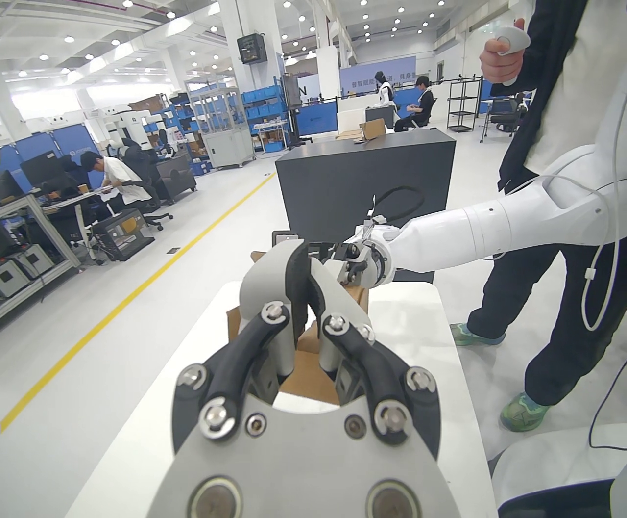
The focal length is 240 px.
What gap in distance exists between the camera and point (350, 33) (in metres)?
5.549

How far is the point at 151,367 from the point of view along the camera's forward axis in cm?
129.3

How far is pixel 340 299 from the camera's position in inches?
4.06

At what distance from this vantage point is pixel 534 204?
301 mm

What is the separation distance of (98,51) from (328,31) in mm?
5314

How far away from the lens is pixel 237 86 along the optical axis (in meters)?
5.328

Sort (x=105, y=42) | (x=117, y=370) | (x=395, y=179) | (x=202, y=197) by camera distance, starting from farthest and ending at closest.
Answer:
(x=105, y=42) > (x=202, y=197) > (x=117, y=370) > (x=395, y=179)

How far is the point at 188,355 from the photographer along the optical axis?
52.2cm

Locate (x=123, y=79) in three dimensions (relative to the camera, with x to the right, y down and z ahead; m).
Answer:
(-4.304, -4.305, 5.123)

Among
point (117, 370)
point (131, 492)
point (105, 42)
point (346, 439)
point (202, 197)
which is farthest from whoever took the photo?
point (105, 42)

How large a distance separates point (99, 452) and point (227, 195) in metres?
3.557

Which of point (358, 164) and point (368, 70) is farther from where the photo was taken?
point (368, 70)

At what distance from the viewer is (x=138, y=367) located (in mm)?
1302

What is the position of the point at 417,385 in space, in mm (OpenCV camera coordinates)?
(33, 36, 67)

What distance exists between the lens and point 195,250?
2.400 meters

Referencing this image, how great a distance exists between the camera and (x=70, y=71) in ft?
15.079

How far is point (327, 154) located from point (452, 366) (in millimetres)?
881

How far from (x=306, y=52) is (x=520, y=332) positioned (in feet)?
24.150

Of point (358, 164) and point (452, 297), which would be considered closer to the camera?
point (358, 164)

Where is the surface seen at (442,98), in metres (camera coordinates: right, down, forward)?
(3.001, -3.581, 4.925)

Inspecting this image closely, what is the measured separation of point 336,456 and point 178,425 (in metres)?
0.042

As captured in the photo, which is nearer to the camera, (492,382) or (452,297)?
(492,382)

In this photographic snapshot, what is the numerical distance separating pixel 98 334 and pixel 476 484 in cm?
215.5
